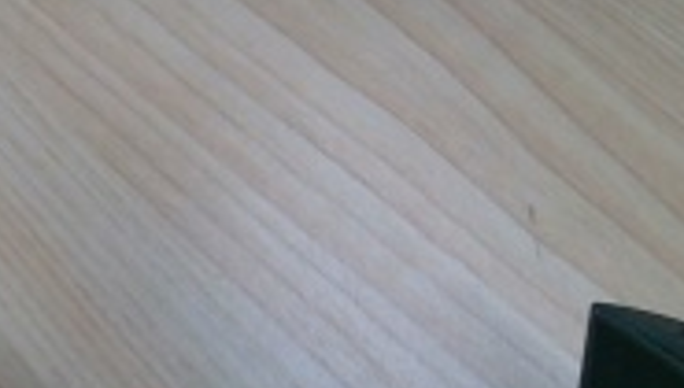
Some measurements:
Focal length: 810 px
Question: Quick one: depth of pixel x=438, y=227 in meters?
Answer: 0.14

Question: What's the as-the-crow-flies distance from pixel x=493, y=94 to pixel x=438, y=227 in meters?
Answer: 0.03

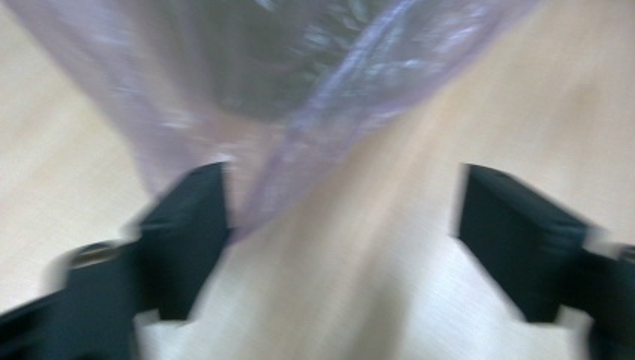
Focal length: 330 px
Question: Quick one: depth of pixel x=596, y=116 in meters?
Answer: 0.19

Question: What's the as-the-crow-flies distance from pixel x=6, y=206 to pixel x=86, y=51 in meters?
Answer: 0.12

